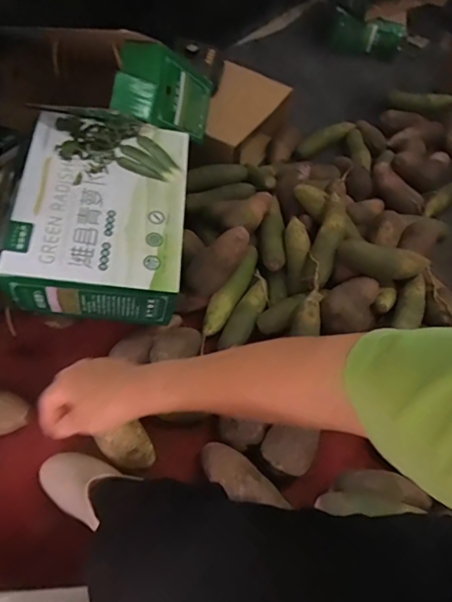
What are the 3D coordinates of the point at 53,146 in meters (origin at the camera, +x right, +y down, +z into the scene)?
(-0.306, -0.275, 0.796)

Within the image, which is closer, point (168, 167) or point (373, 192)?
point (168, 167)

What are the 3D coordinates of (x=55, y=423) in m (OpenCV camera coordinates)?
(-0.166, 0.120, 0.437)

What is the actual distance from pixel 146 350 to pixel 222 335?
15.5cm

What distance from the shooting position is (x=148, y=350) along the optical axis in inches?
33.27

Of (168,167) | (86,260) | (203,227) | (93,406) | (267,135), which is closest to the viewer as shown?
(93,406)

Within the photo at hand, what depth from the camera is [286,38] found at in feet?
5.593

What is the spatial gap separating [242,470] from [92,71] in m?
0.872

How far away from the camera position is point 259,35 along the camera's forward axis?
1.732 m

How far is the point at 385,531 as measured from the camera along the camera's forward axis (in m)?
0.420

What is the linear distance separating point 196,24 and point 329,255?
31.27 inches

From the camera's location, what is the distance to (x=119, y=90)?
2.647 ft

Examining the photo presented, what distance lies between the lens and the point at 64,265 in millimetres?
688

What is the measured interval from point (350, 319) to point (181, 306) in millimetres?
339

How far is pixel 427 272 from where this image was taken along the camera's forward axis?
3.026 ft

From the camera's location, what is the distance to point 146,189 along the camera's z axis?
791 mm

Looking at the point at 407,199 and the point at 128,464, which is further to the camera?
the point at 407,199

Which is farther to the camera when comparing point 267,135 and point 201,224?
point 267,135

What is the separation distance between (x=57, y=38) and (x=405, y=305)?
889mm

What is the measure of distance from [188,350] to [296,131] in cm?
83.7

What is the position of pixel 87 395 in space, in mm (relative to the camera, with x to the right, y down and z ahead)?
(-123, 84, 397)

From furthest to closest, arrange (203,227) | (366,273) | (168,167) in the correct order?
(203,227) > (366,273) > (168,167)

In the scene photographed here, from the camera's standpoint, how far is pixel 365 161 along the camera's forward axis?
1.302 m
